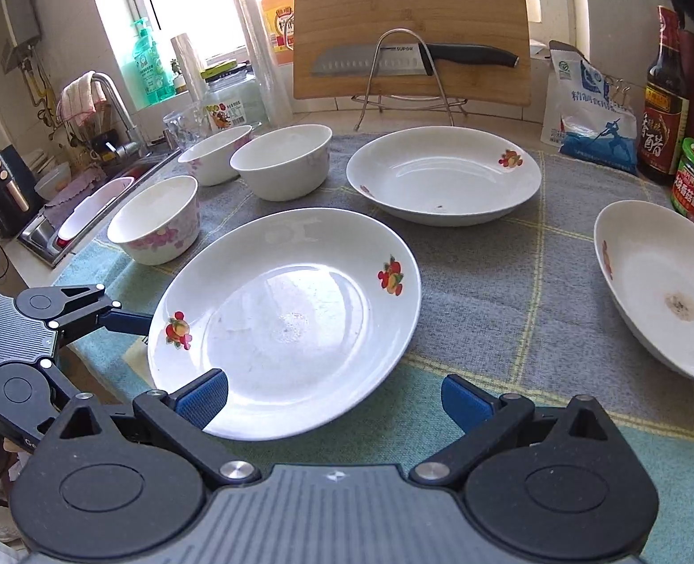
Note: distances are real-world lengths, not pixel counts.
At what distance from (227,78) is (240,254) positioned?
0.432m

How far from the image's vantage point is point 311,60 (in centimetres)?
42.4

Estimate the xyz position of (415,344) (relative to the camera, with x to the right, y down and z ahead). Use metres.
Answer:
(0.041, 0.037, 0.190)

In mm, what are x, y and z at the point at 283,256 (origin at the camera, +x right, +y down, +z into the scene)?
(-49, -20, 254)

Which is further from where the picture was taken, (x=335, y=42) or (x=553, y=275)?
(x=335, y=42)

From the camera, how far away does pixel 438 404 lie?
16.2 centimetres

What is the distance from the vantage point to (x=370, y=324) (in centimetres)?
19.8

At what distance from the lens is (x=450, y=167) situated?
319 mm

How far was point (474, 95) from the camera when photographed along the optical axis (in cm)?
35.3

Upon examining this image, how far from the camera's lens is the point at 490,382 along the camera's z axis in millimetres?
164

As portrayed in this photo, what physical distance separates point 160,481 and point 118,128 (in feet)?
3.931

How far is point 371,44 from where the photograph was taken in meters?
0.373

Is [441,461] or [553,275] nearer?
[441,461]

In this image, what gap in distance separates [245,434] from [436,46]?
44.5cm

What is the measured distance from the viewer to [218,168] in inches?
14.55

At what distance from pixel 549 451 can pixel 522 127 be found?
1.587ft

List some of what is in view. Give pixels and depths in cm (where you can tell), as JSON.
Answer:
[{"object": "tap", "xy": [124, 114], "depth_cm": 60.1}, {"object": "cutting board", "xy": [412, 14]}, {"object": "sink", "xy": [58, 228]}, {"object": "wire rack", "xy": [409, 95]}]

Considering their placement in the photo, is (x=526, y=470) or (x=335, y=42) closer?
(x=526, y=470)
